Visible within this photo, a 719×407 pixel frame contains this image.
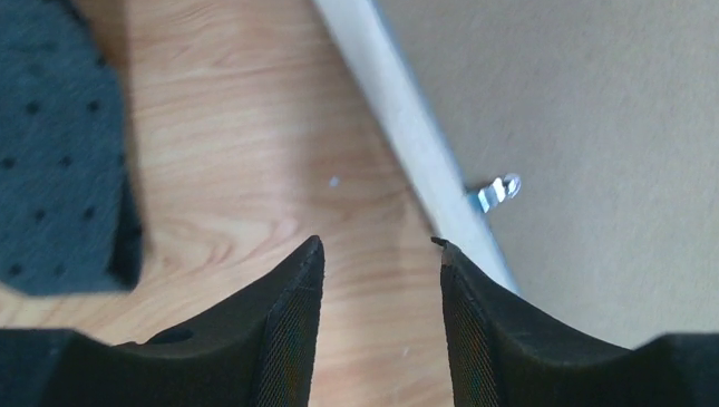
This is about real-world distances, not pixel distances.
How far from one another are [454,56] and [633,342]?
0.453 ft

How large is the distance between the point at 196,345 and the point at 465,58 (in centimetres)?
13.0

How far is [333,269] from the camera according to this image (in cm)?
19.1

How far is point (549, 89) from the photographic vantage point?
16.6 cm

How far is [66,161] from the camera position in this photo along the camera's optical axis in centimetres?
17.3

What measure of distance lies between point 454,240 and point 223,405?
0.129 m

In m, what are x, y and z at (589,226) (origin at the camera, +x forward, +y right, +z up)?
(0.180, 0.088, -0.009)

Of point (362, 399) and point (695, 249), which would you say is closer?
point (695, 249)

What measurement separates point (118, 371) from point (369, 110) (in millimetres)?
140

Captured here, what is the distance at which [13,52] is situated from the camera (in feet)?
0.490

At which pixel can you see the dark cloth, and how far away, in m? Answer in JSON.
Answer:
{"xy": [1, 108], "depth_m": 0.169}

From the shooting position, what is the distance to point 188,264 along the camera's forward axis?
0.194 meters

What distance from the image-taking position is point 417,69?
0.546ft

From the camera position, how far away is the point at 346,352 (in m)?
0.203

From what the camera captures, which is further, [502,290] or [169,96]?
[169,96]

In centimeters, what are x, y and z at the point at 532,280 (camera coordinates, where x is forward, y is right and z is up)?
(18.8, 6.8, -3.0)

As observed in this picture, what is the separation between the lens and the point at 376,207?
183 mm
